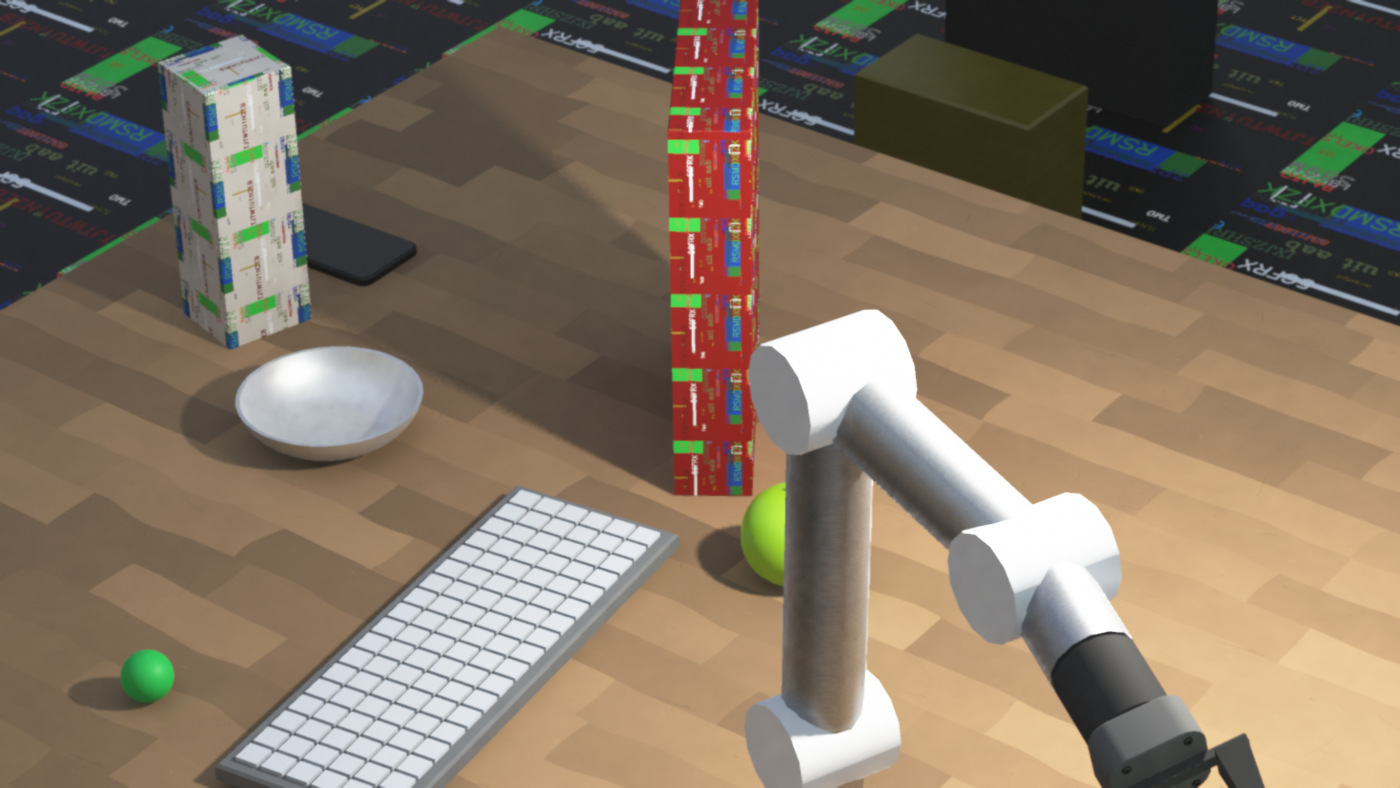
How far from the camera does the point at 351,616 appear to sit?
2335mm

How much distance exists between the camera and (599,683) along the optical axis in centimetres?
226.9

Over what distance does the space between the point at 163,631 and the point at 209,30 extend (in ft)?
8.723

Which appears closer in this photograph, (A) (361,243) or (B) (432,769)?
(B) (432,769)

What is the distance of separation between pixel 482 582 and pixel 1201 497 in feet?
1.672

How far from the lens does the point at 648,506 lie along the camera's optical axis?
2.441 metres

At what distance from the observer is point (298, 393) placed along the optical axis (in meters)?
2.551

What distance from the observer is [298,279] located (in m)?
2.636

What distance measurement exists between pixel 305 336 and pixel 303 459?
6.69 inches

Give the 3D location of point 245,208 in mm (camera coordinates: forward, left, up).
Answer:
(2576, 335, 137)

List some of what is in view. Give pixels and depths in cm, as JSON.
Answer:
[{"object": "box", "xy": [714, 245], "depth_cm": 234.3}, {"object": "keyboard", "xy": [455, 651], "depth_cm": 227.2}]

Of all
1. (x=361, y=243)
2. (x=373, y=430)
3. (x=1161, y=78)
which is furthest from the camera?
(x=1161, y=78)

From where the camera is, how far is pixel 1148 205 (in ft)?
14.511

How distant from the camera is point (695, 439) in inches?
95.51

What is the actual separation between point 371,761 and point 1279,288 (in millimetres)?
879

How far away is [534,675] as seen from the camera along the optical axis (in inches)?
88.73

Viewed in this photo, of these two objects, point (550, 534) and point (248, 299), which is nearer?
point (550, 534)

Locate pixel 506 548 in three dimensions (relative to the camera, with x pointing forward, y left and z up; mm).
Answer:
(2370, 131, -105)
